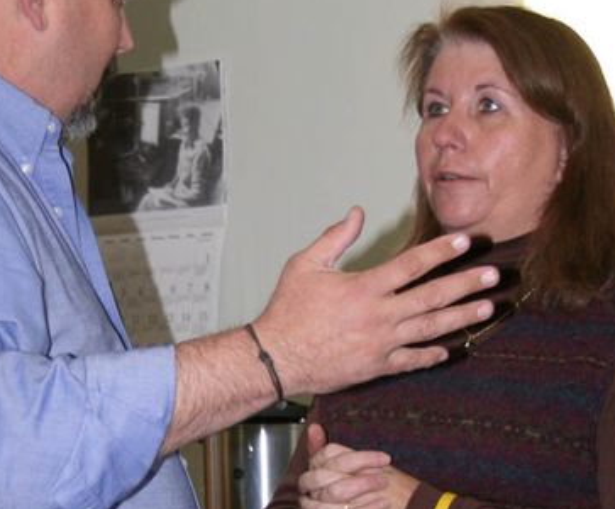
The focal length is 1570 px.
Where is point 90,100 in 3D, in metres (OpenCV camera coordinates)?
(-0.23, -0.16, 1.66)

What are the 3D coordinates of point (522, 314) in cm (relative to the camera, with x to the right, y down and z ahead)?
(25, 7, 182)

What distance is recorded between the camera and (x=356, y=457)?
1.74 metres

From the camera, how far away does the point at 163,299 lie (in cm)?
328

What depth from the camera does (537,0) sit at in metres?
2.43

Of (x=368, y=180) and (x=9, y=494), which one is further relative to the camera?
(x=368, y=180)

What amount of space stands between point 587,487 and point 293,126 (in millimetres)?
1435

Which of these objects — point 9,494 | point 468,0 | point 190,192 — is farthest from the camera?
point 190,192

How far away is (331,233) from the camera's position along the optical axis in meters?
1.32

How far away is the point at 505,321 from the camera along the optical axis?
5.99 feet

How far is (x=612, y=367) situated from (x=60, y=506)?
75 centimetres

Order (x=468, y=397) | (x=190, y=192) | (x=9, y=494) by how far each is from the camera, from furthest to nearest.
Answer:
(x=190, y=192) → (x=468, y=397) → (x=9, y=494)

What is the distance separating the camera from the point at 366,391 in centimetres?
188

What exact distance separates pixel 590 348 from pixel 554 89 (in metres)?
0.34

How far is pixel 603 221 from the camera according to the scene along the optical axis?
188 centimetres

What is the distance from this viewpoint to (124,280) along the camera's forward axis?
3.36 metres

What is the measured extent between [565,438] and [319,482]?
0.28 m

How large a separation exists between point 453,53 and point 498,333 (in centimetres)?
38

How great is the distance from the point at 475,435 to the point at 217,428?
21.8 inches

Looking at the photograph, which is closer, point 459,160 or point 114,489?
point 114,489

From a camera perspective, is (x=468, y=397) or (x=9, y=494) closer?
(x=9, y=494)

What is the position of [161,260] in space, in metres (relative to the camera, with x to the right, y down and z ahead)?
(-0.31, 0.01, 3.29)

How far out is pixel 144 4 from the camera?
11.2 feet
